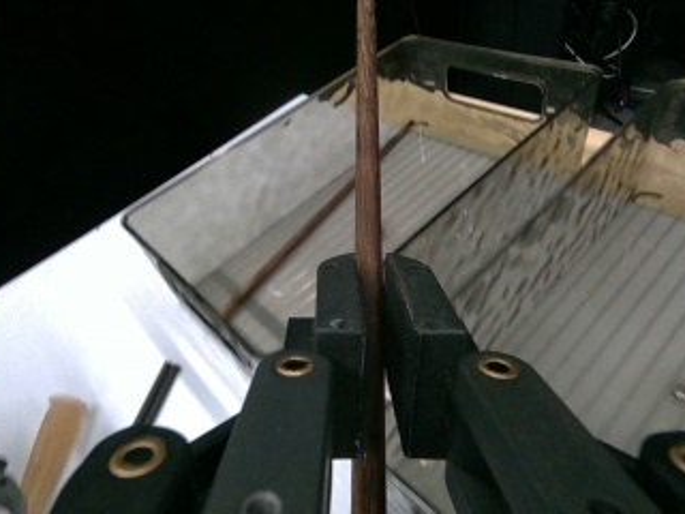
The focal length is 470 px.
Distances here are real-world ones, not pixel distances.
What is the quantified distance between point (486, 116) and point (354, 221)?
131 mm

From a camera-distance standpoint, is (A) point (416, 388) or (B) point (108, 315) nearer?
(A) point (416, 388)

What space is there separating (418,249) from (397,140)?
206 mm

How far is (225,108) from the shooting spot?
0.774 metres

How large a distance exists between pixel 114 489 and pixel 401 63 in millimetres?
380

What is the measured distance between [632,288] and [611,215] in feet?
0.174

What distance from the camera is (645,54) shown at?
1414 millimetres

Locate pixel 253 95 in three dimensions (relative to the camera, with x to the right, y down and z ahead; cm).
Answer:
(-15.5, -28.1, 80.2)

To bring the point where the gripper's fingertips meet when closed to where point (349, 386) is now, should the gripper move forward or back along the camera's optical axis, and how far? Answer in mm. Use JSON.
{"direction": "back", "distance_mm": 40}

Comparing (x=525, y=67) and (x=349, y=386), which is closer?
(x=349, y=386)

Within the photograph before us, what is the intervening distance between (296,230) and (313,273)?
0.048m

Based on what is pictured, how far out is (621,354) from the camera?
232 mm

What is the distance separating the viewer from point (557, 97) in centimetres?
30.7

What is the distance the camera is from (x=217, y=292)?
0.316m

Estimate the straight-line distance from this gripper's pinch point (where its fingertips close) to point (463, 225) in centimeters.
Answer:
13.8

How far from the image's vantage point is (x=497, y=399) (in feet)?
0.202

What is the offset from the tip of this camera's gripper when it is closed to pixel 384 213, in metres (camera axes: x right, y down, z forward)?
(0.026, -0.040, 0.225)

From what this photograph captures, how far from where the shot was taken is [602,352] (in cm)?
23.5

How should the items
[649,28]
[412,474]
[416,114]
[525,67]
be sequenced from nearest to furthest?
[412,474] → [525,67] → [416,114] → [649,28]

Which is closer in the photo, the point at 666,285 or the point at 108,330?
the point at 666,285

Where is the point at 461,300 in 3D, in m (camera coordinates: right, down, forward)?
(0.048, 0.018, 0.191)

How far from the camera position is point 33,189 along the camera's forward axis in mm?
608

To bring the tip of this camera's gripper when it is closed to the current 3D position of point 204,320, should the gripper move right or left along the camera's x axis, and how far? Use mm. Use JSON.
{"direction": "left", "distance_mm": 83}

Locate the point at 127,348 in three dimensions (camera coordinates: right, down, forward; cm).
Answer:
(-14.1, 6.0, 29.8)

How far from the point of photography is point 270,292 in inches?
12.02

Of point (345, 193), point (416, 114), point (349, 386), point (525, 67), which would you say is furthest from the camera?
point (416, 114)

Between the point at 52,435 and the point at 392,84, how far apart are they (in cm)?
34.1
